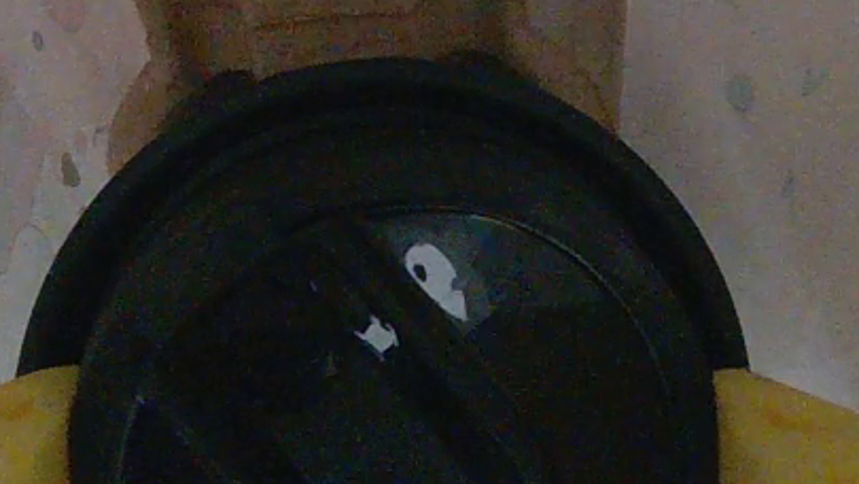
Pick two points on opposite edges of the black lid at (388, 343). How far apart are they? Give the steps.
True size ~ 8.1 cm
Edge pixels: (26, 341), (741, 346)
Apparent size = sqrt((741 - 26)**2 + (346 - 341)**2) = 715 px
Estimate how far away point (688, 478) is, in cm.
8.2
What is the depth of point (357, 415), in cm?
8.1
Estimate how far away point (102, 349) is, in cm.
8.0
